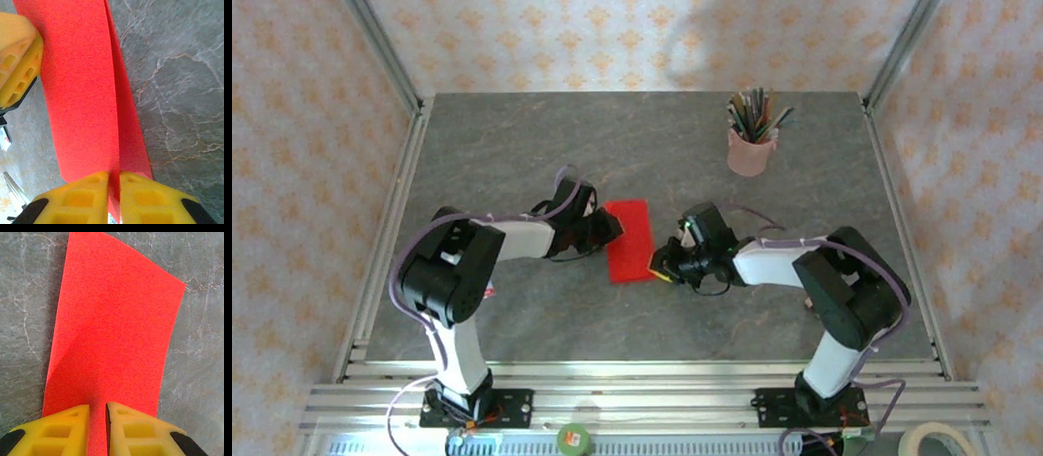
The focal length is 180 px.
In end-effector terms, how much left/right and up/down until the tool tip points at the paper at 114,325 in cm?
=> right 0.9cm, up 4.0cm
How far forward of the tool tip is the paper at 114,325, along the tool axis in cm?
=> 2.0cm
